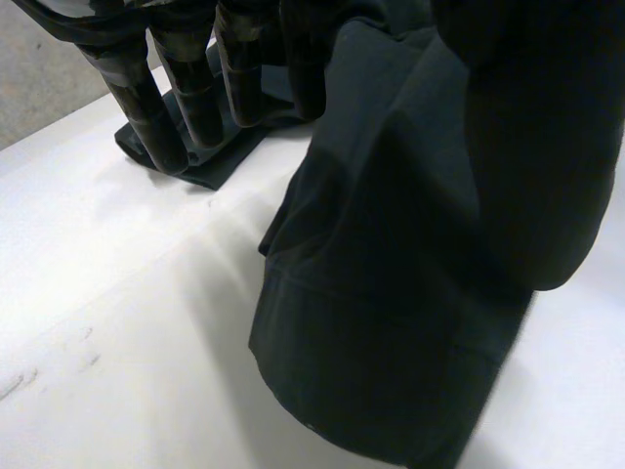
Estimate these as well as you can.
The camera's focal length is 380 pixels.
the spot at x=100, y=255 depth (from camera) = 277 mm
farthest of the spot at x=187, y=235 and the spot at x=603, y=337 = The spot at x=187, y=235
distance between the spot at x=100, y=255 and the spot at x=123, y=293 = 57 mm
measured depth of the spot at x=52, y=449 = 178 mm
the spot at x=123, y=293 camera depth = 239 mm
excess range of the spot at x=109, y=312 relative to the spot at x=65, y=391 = 32 mm
